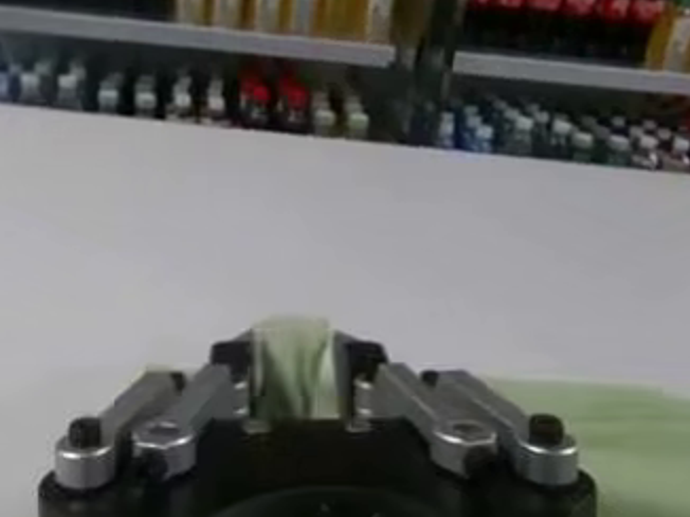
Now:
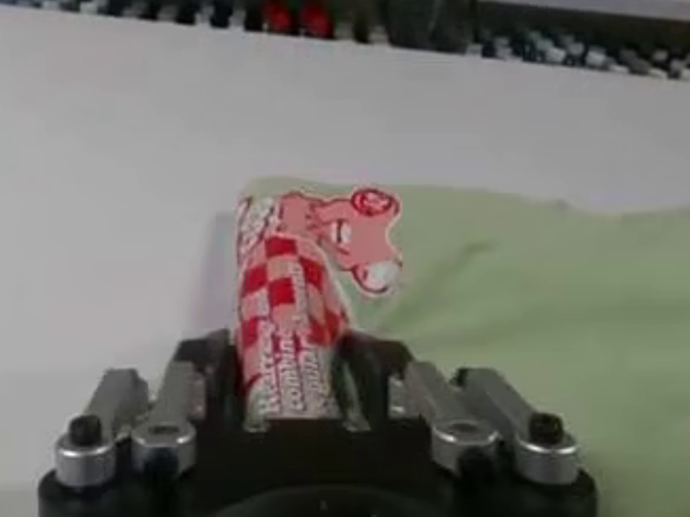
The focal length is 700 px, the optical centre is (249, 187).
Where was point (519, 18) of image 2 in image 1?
[489, 88]
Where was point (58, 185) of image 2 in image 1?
[133, 329]
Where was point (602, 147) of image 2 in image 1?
[631, 256]
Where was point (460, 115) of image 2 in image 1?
[492, 224]
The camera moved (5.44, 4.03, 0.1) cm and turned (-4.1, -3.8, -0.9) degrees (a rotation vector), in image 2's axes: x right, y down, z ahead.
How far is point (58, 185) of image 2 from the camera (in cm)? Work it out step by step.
In image 1: (133, 329)
Lens distortion: small
With the camera's turn undone = (133, 329) rotated by (4.1, 3.8, 0.9) degrees = (180, 275)
Disparity in x = 180 - 58 = 122 px
Pixels from centre = 180 - 249 = -69 px
Depth = (focal length * move right - pixels from centre * move ahead) / disparity = (700 * 5.44 - (-69) * 0.1) / 122 = (3808 - (-6.9)) / 122 = 3814.9 / 122 = 31.3 cm
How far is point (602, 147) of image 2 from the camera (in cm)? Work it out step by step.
In image 1: (631, 256)
Lens distortion: small
With the camera's turn undone = (631, 256) rotated by (4.1, 3.8, 0.9) degrees = (691, 214)
Disparity in x = 691 - 602 = 89 px
Pixels from centre = 691 - 249 = 442 px
Depth = (focal length * move right - pixels from centre * move ahead) / disparity = (700 * 5.44 - 442 * 0.1) / 89 = (3808 - 44.2) / 89 = 3763.8 / 89 = 42.3 cm
